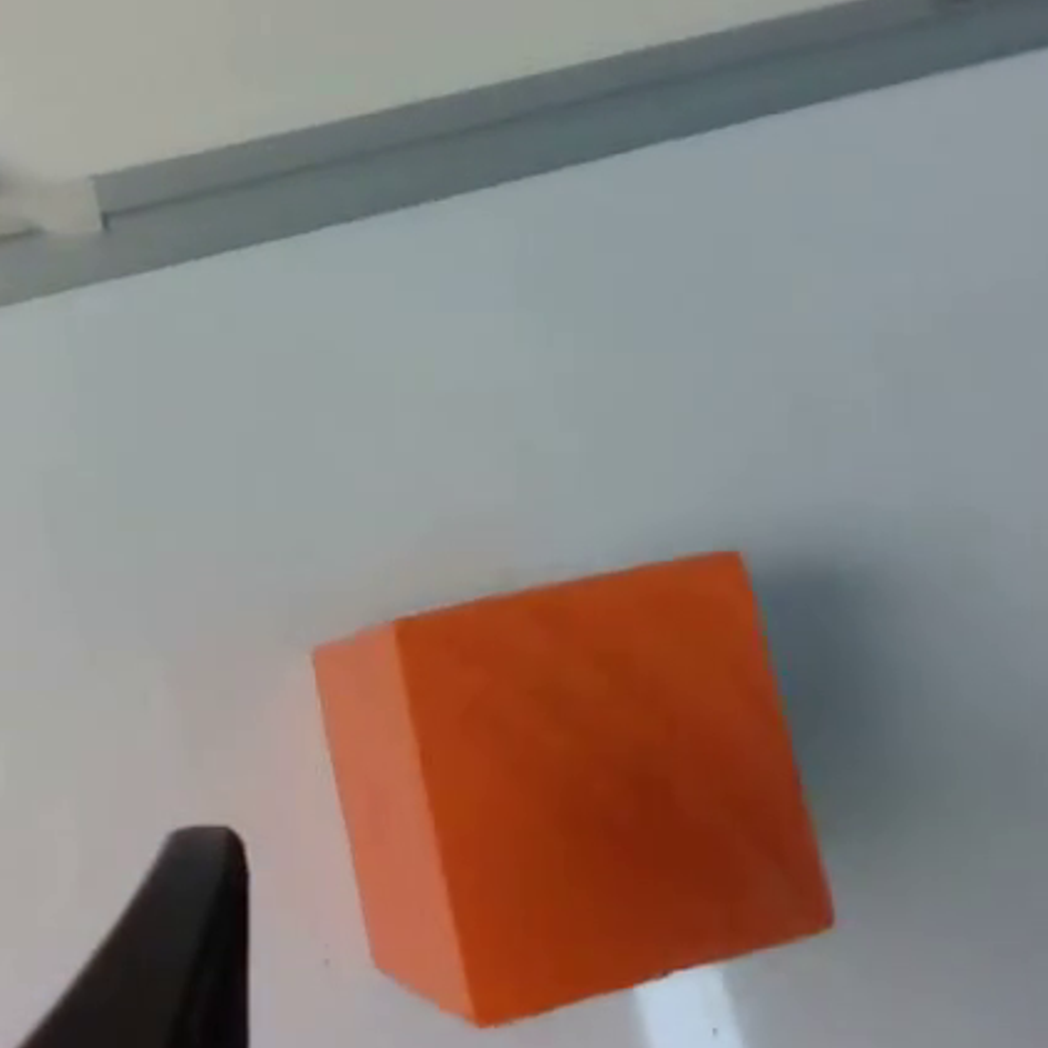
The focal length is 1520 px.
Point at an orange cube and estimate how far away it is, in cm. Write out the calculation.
Location: (577, 810)
Edges: (519, 591), (617, 989)
Span in pixels = √((617 - 519)² + (989 - 591)²) = 410 px
Real span ≈ 5.1 cm
Depth = focal length × real span / span in pixels = 1520 × 5.1 / 410 = 18.9 cm
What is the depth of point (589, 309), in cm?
27.5
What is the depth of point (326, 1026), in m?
0.24
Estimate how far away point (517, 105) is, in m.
0.28
